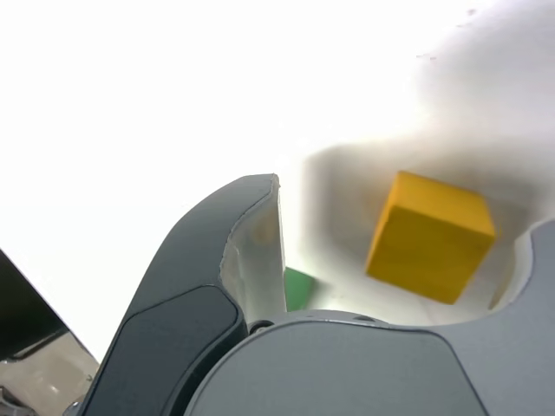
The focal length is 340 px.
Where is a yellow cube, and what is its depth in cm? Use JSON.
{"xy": [434, 236], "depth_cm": 13.7}
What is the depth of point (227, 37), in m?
0.170
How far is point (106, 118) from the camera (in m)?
0.224
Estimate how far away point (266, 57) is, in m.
0.167
